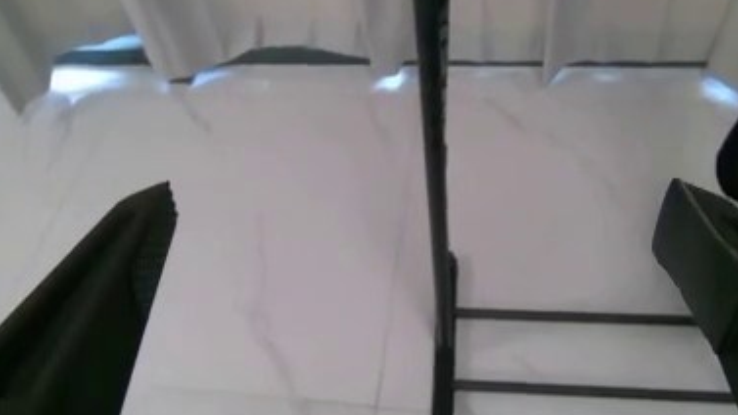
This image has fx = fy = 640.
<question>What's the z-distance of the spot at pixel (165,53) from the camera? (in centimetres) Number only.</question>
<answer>160</answer>
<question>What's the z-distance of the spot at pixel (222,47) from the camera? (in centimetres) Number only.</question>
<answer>170</answer>
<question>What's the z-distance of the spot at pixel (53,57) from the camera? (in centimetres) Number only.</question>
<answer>176</answer>
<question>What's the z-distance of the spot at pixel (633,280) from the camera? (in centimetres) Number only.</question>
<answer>121</answer>
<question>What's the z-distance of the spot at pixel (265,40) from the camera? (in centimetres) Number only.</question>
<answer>170</answer>
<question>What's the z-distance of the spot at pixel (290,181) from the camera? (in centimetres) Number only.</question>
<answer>145</answer>
